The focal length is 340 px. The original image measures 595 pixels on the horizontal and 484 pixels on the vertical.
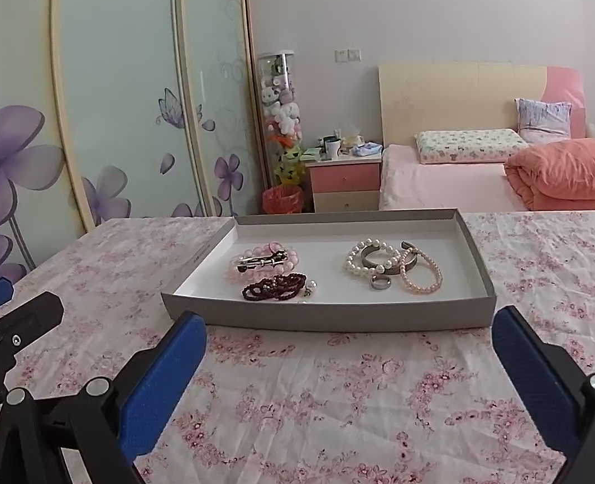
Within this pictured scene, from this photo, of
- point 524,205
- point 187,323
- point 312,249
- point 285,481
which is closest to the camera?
point 187,323

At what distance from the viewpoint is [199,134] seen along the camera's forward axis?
1679 mm

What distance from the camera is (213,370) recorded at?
0.934 ft

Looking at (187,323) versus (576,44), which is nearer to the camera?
(187,323)

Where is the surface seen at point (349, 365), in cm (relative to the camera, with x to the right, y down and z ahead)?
(4.0, 10.2, 26.9)

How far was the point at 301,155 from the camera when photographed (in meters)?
2.272

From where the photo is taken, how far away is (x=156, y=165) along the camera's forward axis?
55.94 inches

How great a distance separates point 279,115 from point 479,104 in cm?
133.0

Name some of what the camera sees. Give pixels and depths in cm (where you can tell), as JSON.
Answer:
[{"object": "tray", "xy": [329, 318], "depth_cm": 29.7}, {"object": "wrinkled floral cotton-like cloth", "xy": [546, 297], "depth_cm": 27.8}, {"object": "polished metal ring", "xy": [382, 281]}]

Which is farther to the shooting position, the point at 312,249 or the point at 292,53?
the point at 292,53

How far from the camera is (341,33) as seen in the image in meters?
1.998

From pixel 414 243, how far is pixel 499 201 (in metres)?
1.055

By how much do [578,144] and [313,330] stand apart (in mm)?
1374

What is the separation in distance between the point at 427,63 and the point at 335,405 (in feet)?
7.351

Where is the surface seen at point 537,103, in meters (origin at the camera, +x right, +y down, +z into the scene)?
(1.508, -0.868, 1.668)

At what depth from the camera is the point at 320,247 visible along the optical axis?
1.493 ft

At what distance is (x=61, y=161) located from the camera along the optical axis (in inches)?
34.80

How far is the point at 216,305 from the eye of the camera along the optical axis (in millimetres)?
323
